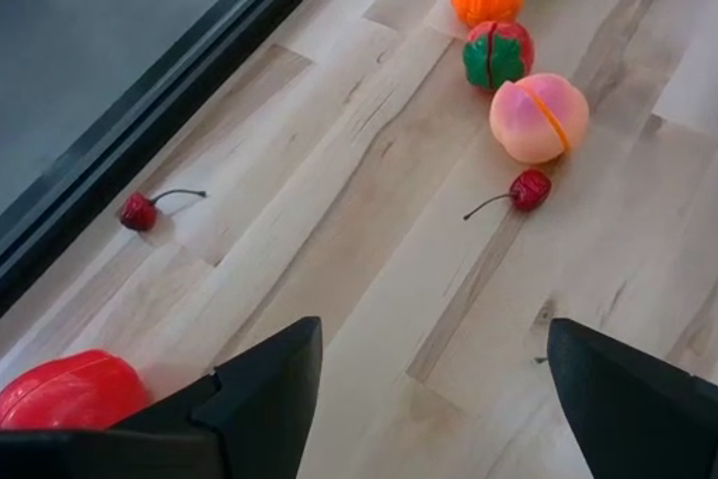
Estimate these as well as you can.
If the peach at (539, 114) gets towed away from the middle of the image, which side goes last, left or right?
Left
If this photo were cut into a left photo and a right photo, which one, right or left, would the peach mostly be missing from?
Left
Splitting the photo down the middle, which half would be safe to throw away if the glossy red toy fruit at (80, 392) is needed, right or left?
Right
